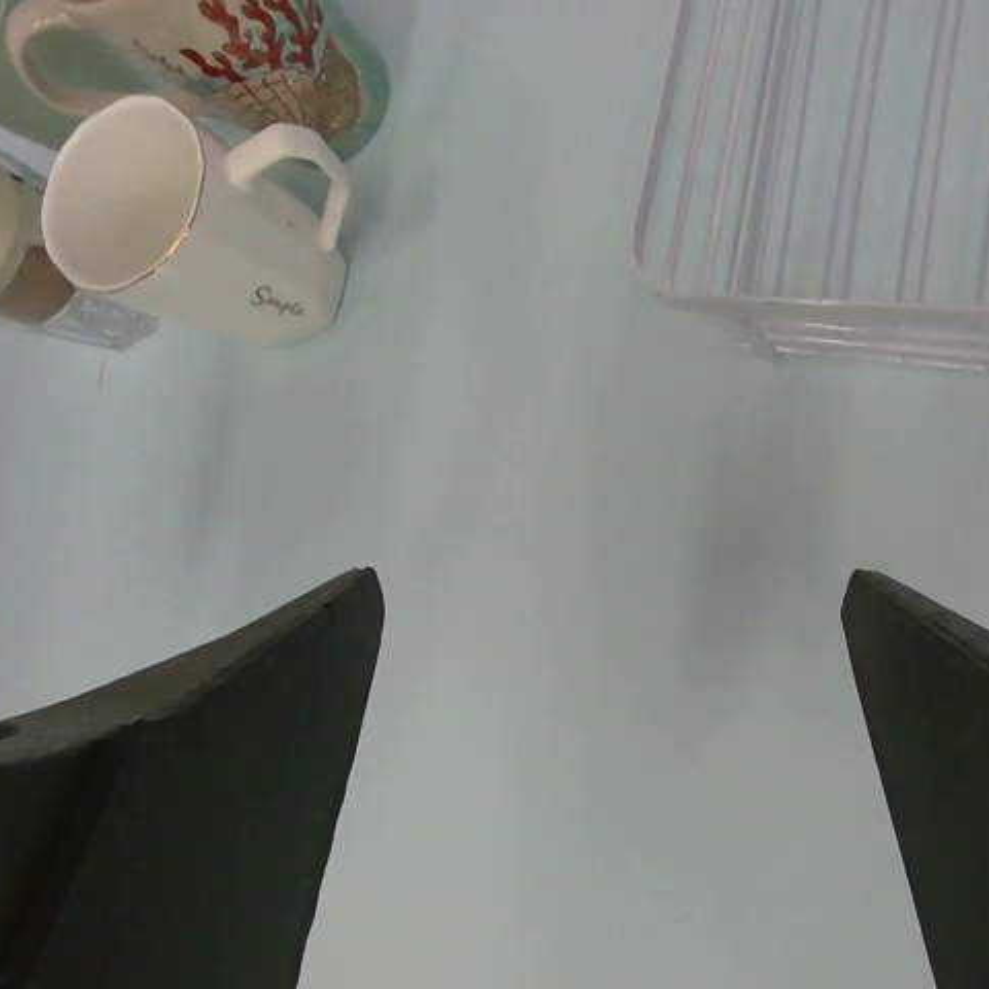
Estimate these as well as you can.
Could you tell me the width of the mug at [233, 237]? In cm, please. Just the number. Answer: 7.7
